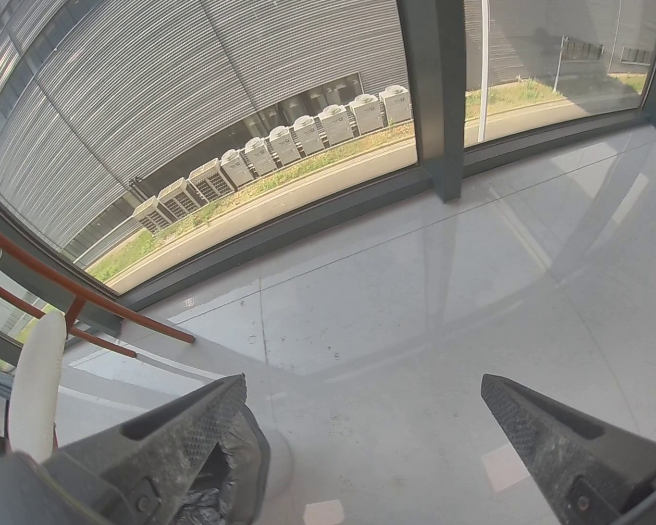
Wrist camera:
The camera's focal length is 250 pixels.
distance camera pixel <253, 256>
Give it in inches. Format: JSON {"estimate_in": 34.8}
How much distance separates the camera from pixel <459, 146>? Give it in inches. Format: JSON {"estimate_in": 22.6}
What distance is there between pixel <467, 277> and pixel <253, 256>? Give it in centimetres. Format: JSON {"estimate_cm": 69.5}
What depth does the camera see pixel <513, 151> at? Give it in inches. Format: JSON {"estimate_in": 27.5}
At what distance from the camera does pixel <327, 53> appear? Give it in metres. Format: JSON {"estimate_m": 0.503}
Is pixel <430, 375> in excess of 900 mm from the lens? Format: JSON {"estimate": false}
